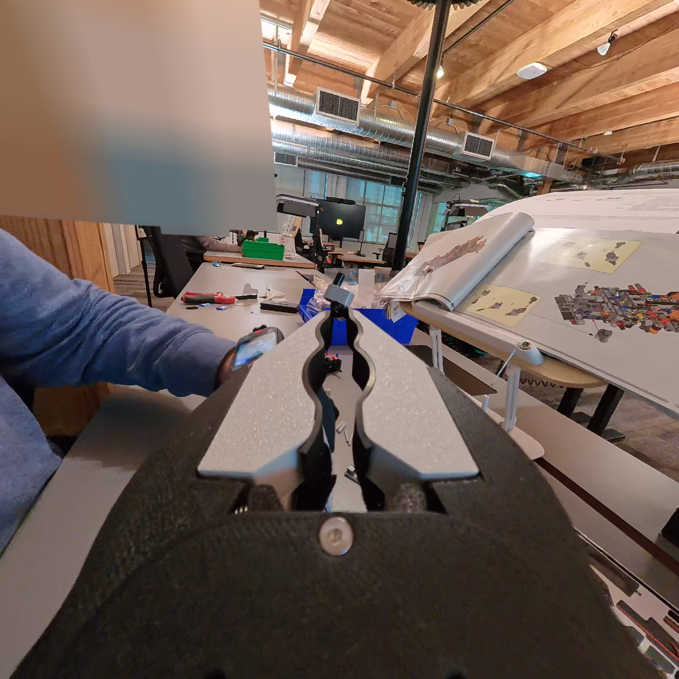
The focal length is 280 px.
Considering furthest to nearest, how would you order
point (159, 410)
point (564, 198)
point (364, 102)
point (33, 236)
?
point (364, 102) → point (33, 236) → point (564, 198) → point (159, 410)

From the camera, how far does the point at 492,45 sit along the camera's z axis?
3.578m

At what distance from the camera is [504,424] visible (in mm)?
420

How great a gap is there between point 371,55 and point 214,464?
5.665m

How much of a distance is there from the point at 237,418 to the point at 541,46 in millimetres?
5029

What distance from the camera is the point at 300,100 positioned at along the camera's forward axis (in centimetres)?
402.9

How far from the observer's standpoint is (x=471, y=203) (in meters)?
2.236

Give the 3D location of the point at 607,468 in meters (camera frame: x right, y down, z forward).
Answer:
(0.383, 0.185, 0.408)

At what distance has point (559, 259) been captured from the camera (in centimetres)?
37.4

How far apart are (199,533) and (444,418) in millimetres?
61

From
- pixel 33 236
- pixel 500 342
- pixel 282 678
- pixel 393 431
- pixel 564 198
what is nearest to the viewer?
pixel 282 678

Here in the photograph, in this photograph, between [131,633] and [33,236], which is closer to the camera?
[131,633]

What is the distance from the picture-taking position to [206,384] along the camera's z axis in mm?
342

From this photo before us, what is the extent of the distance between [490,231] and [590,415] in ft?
7.562

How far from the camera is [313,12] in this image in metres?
2.866

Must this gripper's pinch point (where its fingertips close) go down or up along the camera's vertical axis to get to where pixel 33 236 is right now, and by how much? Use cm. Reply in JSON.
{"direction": "up", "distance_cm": 19.6}

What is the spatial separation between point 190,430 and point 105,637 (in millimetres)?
38

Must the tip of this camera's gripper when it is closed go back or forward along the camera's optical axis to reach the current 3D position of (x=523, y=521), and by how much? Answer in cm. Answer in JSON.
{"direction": "back", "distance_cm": 9.7}

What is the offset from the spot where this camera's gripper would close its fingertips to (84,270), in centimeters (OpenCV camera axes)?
(-57.8, -14.1, 49.2)

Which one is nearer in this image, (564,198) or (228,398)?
(228,398)

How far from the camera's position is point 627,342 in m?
0.278

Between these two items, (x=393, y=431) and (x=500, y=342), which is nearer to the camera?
(x=393, y=431)

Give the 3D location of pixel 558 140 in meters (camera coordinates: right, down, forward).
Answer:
(3.717, -3.376, 4.826)

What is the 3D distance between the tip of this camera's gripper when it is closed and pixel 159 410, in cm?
39.2

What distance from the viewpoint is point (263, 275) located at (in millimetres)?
1607

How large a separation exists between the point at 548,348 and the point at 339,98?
5121 mm

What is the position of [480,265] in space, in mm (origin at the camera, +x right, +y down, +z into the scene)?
(211, -111, 426)
